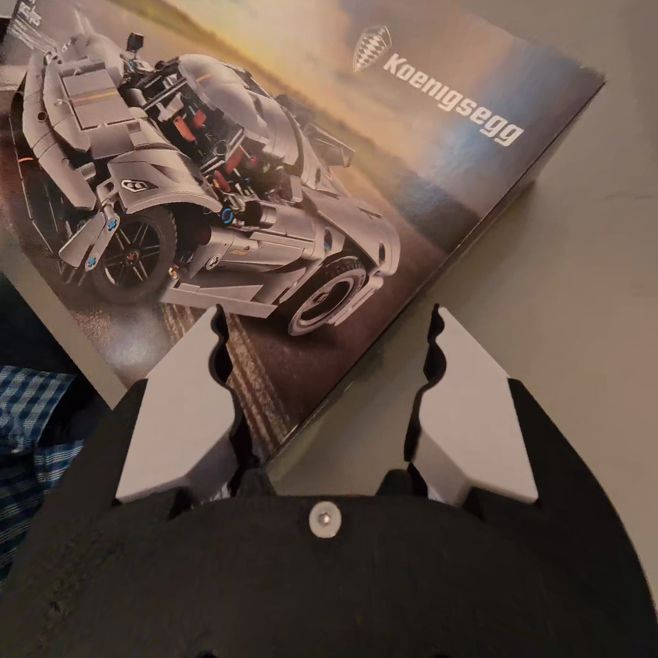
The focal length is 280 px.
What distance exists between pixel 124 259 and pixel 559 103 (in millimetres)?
234

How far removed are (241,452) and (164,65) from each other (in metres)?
0.221

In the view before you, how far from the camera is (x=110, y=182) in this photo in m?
0.181

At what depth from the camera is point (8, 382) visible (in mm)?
376

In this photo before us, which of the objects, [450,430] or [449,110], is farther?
[449,110]

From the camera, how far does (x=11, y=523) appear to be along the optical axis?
0.876ft

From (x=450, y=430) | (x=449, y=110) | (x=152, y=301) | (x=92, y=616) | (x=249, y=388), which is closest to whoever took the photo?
(x=92, y=616)

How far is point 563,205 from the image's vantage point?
160 millimetres

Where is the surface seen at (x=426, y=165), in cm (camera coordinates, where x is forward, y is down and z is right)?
(11.8, -7.0, 4.2)

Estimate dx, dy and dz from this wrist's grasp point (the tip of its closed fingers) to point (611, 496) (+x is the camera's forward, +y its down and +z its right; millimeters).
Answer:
(3, 109, 158)

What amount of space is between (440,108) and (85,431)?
1.618 feet

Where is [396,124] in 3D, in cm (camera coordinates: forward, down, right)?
(12.1, -9.0, 3.0)

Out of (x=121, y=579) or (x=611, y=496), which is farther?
(x=611, y=496)

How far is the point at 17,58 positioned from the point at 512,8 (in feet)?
1.170

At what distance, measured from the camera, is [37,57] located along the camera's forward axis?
207mm

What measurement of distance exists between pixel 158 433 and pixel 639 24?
29.1 cm

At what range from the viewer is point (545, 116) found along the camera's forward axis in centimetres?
10.4

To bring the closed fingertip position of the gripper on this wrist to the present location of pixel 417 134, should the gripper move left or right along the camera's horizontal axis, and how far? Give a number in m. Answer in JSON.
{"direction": "right", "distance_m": 0.037}

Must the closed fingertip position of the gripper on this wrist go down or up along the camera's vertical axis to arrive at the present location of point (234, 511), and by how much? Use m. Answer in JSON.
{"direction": "down", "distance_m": 0.048}

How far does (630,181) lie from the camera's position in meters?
0.150

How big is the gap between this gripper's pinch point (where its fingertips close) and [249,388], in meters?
0.064

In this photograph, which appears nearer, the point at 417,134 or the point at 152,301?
the point at 417,134

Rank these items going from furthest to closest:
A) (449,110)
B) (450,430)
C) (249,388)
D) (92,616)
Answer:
1. (249,388)
2. (449,110)
3. (450,430)
4. (92,616)

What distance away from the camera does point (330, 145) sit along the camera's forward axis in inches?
5.16

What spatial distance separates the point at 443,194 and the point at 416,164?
0.018 meters

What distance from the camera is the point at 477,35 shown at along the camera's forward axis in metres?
0.110

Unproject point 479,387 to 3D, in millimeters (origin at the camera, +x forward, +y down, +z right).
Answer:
(82, 17, 45)
